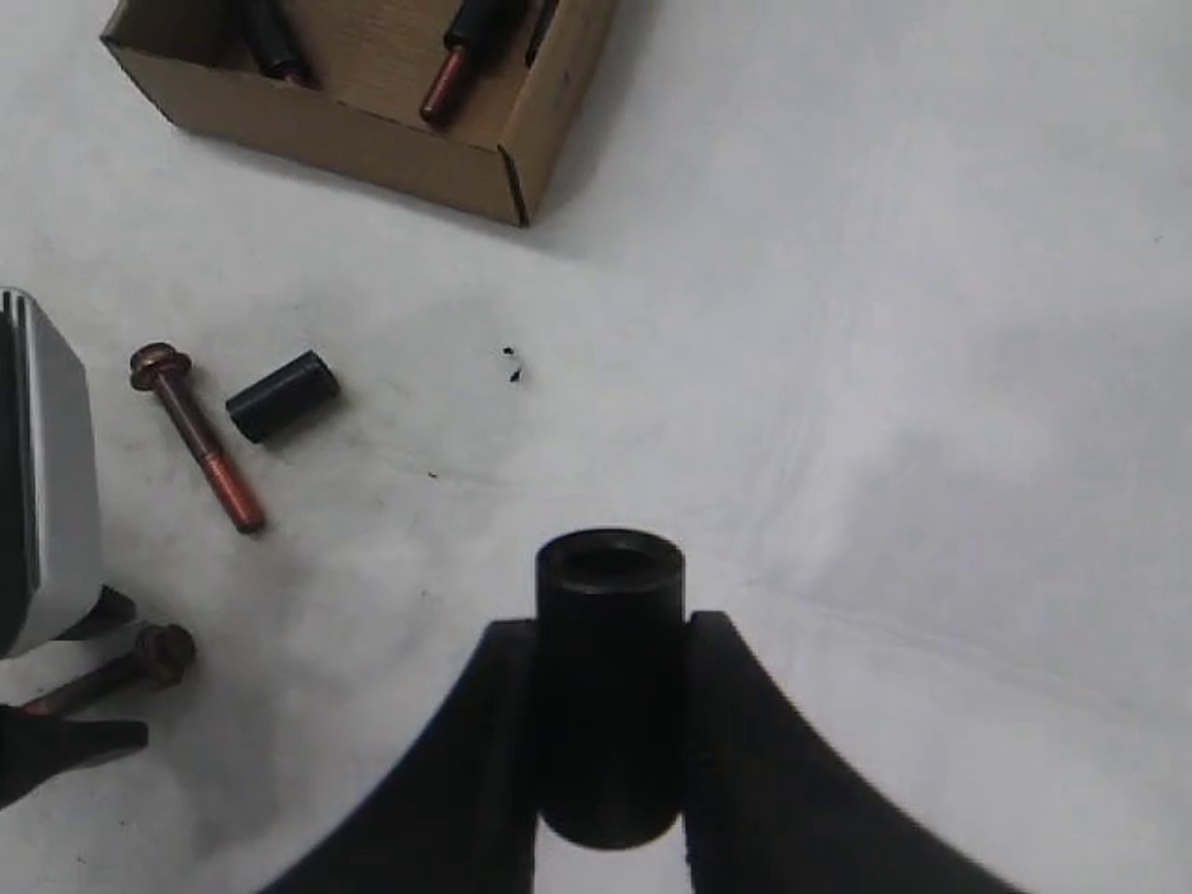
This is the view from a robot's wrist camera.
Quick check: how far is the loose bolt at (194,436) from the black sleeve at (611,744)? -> 25.3 cm
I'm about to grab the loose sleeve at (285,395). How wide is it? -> 1.9 cm
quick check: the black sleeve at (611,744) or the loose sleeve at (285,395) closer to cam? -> the black sleeve
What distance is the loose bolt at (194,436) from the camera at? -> 31.1 cm
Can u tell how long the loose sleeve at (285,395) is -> 3.7 cm
